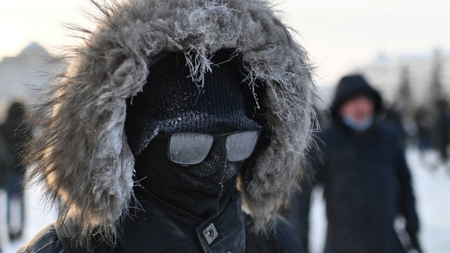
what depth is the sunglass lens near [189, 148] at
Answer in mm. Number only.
1070
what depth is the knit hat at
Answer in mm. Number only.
1090
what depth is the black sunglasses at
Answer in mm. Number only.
1075
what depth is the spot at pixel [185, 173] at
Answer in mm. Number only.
1082
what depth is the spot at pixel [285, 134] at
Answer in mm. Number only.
1193
